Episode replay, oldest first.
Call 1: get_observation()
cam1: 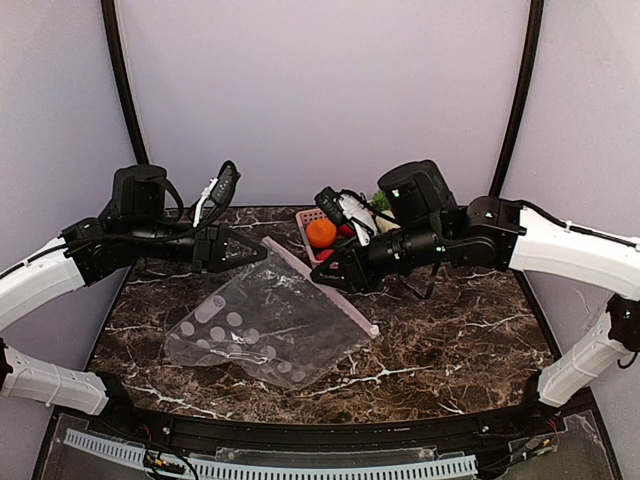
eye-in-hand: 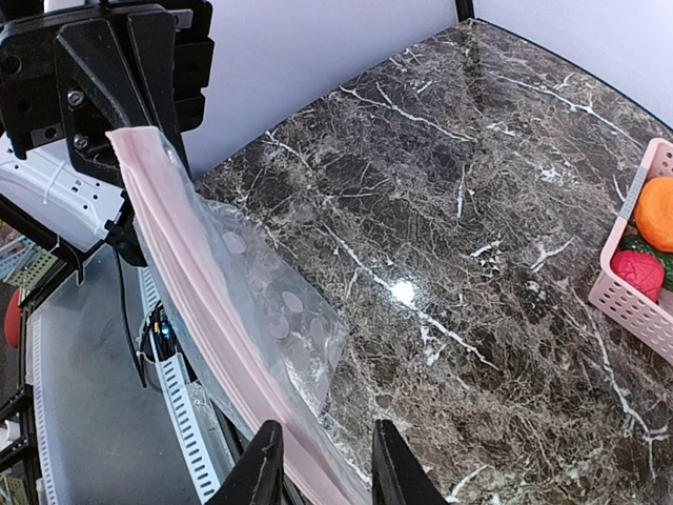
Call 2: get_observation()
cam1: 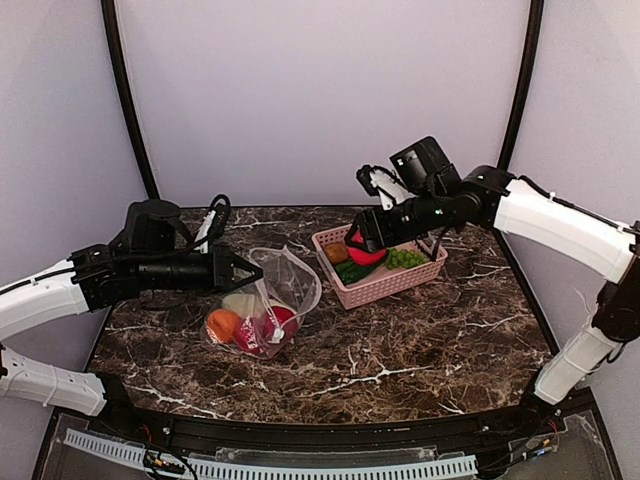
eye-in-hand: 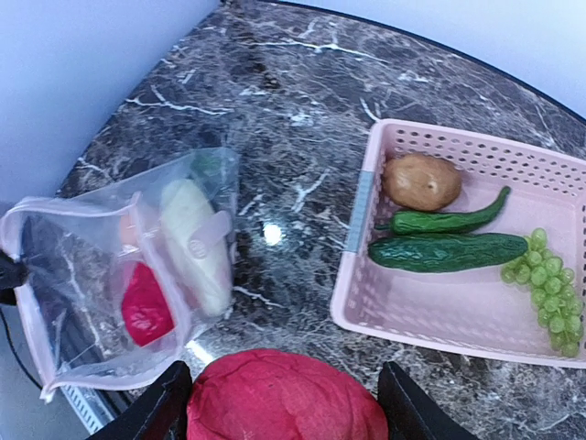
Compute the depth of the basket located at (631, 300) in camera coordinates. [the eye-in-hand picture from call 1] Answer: Depth: 243 mm.
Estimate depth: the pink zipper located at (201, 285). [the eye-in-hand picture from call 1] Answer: Estimated at 82 mm.
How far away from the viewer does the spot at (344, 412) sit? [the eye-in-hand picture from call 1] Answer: Roughly 352 mm from the viewpoint.
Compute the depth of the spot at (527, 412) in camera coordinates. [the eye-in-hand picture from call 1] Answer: The camera is 289 mm from the spot at (527, 412).
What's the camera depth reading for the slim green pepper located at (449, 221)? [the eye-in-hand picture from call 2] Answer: That's 300 mm.
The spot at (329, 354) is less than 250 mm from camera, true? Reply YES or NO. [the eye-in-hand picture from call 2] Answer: NO
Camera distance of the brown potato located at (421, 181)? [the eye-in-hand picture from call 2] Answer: About 294 mm from the camera.
